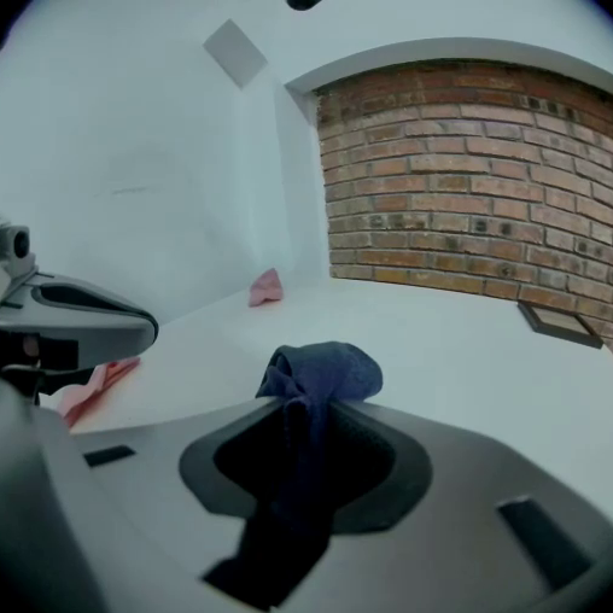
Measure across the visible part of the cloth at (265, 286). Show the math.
Physical size ≈ 7.1 cm
Edges: (250, 291), (280, 283)
Size in pixels = √((280 − 250)² + (291 − 283)²) = 31 px
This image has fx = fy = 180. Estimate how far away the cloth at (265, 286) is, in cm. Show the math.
Distance from the camera = focal length × physical size ÷ size in pixels = 180 × 7.1 ÷ 31 = 41.2 cm
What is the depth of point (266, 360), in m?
0.204
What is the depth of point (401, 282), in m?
0.569
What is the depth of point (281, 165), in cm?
44.4
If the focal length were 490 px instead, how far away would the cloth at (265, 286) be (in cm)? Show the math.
Distance from the camera = focal length × physical size ÷ size in pixels = 490 × 7.1 ÷ 31 = 112.2 cm
